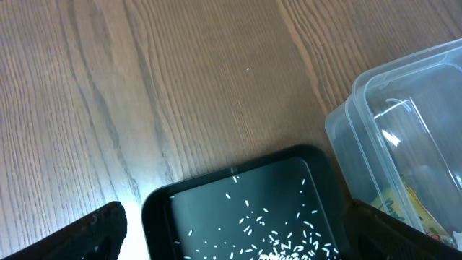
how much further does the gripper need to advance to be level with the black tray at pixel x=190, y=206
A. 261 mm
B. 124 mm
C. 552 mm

B.

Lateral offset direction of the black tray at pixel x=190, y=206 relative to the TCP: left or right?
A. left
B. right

A.

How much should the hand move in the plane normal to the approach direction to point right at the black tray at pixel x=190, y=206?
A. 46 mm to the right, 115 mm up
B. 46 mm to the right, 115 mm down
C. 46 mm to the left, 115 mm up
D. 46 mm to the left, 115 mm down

D.

